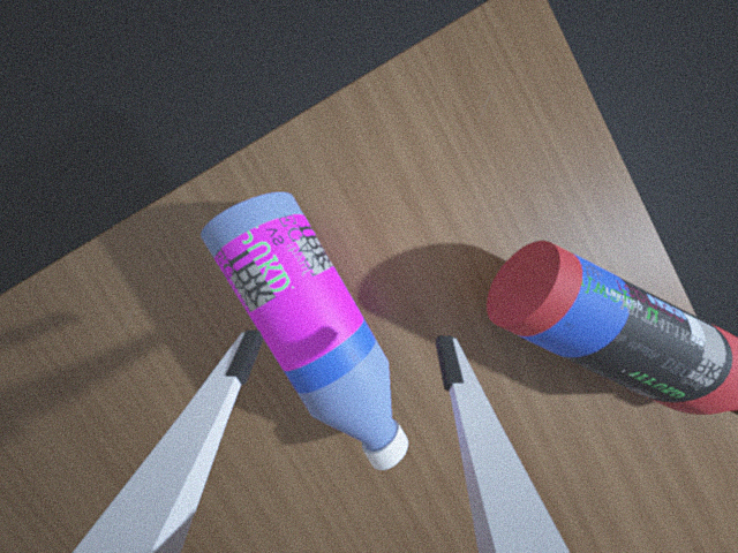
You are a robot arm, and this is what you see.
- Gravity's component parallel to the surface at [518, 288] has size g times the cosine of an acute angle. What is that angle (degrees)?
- 0°
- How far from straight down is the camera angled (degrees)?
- 5°
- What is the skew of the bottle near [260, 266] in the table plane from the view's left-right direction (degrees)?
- 61°
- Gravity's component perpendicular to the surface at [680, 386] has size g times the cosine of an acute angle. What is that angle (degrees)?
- 31°
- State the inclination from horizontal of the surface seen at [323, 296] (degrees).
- 41°
